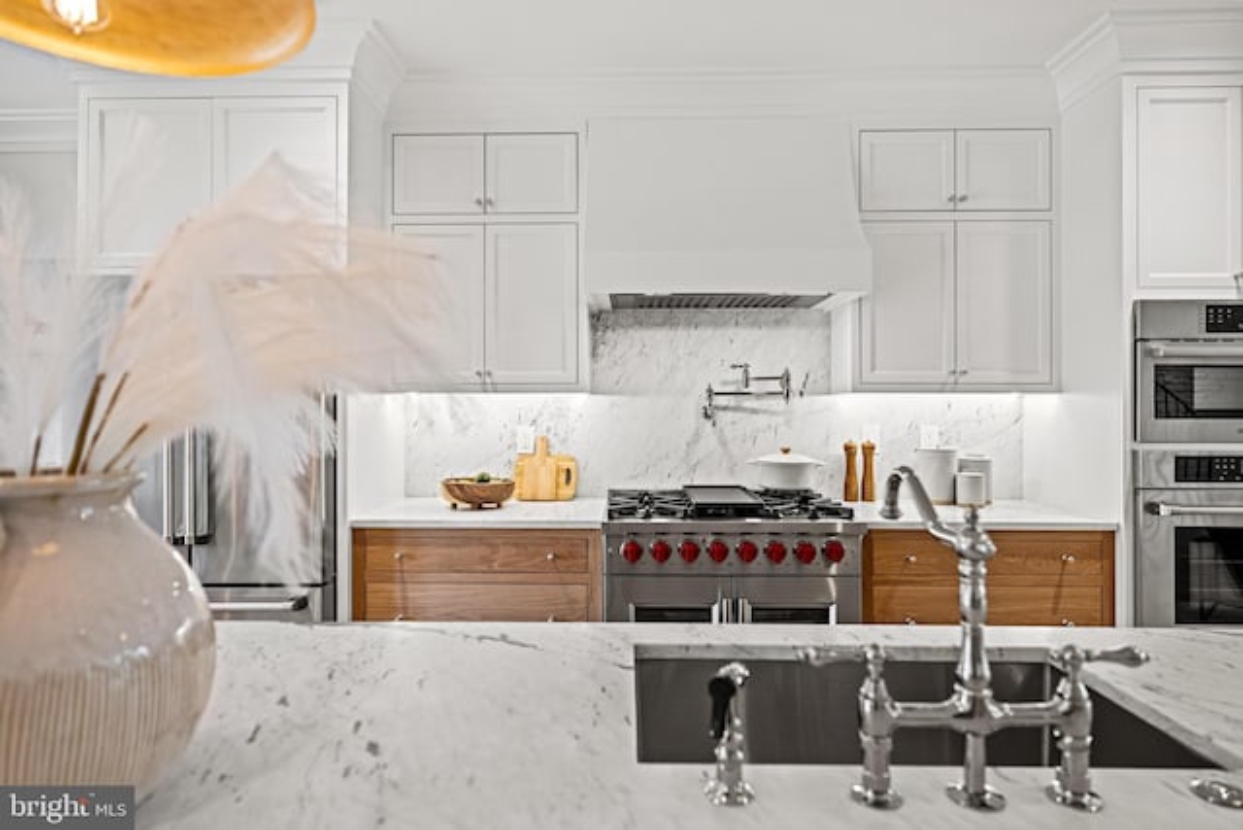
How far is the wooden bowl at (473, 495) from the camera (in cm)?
334.6
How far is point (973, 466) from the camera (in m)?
3.414
